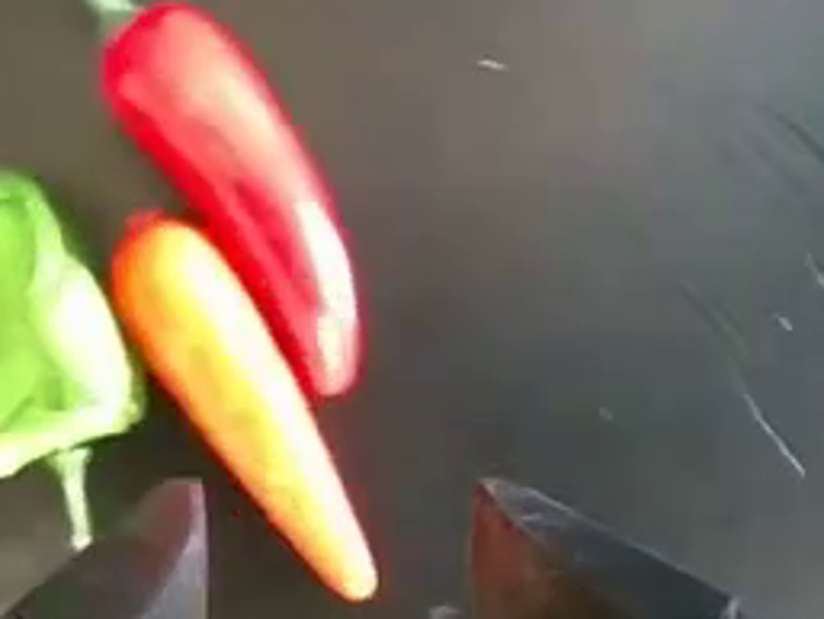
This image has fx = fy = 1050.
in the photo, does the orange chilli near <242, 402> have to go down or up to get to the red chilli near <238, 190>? up
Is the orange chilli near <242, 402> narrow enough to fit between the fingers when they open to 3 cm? yes
